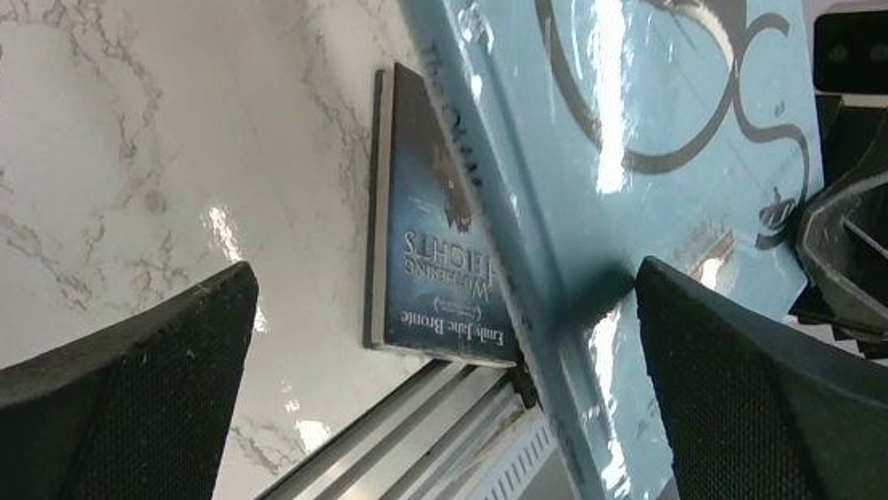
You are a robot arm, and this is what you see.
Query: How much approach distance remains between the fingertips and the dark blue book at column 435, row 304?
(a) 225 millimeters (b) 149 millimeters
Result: b
